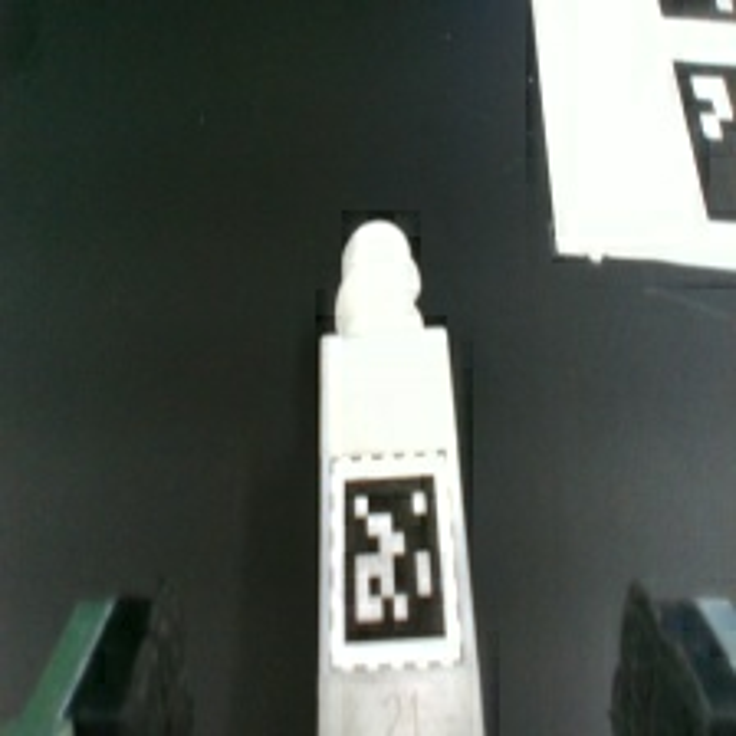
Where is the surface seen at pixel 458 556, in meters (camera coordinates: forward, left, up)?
(0.107, -0.018, -0.023)

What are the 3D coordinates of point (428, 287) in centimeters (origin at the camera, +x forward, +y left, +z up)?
(16.8, -1.8, 1.4)

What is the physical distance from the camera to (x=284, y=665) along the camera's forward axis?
12.9cm

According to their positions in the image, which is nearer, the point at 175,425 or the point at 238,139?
the point at 175,425

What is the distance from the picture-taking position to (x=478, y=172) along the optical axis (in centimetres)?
18.5

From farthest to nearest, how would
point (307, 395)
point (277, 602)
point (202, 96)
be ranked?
point (202, 96) > point (307, 395) > point (277, 602)

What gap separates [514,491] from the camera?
0.475 ft

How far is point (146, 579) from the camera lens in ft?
0.448

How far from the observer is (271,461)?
0.148 metres

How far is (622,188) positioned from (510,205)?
0.130 ft

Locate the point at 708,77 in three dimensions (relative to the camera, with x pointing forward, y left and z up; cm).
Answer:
(20.1, -13.0, 6.2)

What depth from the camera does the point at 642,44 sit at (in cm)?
20.8

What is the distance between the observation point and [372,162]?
0.187 m

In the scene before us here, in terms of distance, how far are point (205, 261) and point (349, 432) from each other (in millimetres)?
80

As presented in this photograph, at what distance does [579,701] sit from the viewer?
0.127 meters

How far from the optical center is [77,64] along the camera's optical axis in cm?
20.6

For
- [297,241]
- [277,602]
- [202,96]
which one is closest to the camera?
[277,602]

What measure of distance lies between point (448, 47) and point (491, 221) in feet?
0.179

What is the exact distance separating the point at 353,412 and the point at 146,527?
65 millimetres

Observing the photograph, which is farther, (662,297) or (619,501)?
(662,297)

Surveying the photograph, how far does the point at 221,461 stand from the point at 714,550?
0.135m
